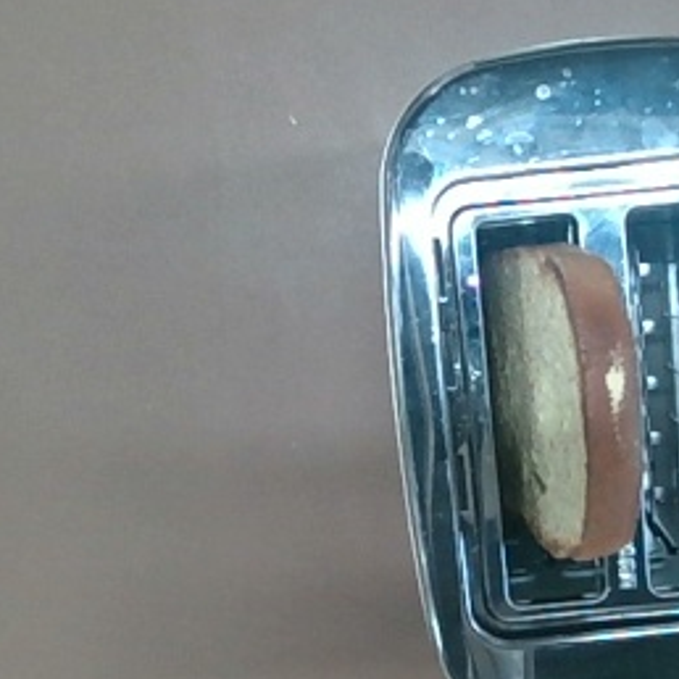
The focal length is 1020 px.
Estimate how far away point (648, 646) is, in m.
0.375
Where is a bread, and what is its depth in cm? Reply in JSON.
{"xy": [556, 325], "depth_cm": 32.3}
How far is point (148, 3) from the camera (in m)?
0.515
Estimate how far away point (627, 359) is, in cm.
30.8
